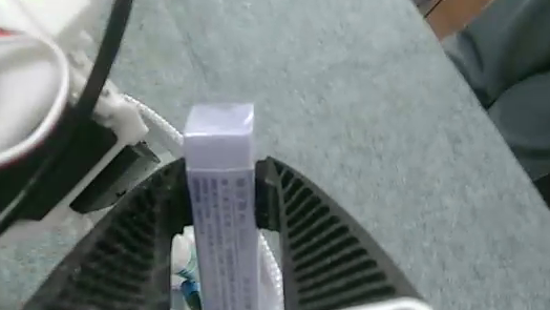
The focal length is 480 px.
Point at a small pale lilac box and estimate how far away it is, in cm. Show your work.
Pixel: (220, 220)
Endpoints: (192, 217), (254, 215)
Size in pixels = sqrt((254 - 192)**2 + (217 - 215)**2) = 62 px
Actual size ~ 1.7 cm
Depth = focal length * actual size / size in pixels = 480 * 1.7 / 62 = 13.2 cm
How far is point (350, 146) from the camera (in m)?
0.433
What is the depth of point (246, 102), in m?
0.419
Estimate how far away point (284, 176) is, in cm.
13.0
